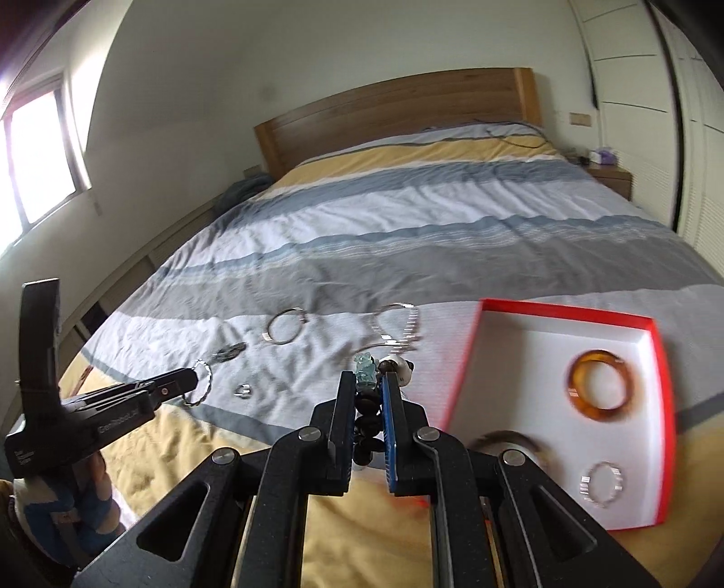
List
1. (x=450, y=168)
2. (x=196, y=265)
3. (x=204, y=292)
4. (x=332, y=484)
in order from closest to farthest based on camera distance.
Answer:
(x=332, y=484) < (x=204, y=292) < (x=196, y=265) < (x=450, y=168)

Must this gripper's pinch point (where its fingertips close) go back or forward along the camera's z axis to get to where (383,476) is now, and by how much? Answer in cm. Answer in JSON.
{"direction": "forward", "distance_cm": 7.1}

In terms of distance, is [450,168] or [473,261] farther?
[450,168]

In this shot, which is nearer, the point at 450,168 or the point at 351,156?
the point at 450,168

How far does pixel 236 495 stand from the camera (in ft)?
0.176

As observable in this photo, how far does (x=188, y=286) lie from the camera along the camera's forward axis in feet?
2.194

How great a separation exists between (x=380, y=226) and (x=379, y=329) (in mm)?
331

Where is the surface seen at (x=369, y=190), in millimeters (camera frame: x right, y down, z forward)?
(6, -400, 893)

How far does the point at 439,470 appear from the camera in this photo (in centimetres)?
6.1

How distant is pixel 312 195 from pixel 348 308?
852 millimetres

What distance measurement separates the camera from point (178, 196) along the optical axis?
1.483 m

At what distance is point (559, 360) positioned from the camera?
228mm

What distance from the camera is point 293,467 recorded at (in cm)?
6.0

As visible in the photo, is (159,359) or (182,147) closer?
(159,359)

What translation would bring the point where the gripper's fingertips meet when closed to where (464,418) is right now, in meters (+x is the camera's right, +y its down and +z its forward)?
(0.084, 0.060, 0.092)

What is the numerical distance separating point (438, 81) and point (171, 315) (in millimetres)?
1718

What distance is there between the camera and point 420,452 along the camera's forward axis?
0.233ft

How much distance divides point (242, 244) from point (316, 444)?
33.81 inches

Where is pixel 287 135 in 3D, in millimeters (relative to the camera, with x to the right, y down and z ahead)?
(-548, -1174, 1584)

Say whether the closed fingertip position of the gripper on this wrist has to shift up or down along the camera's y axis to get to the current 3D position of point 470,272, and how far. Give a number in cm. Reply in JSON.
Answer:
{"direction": "up", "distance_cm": 8.7}

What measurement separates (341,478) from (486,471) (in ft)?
0.128

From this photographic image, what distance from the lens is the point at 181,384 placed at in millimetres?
167

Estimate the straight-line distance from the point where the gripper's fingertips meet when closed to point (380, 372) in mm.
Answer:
17

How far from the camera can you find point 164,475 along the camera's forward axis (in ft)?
0.716

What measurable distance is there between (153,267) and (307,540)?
1.811 m

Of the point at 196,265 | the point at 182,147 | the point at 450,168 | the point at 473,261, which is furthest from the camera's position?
the point at 182,147

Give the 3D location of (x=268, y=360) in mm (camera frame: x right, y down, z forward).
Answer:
(-131, 69, 349)
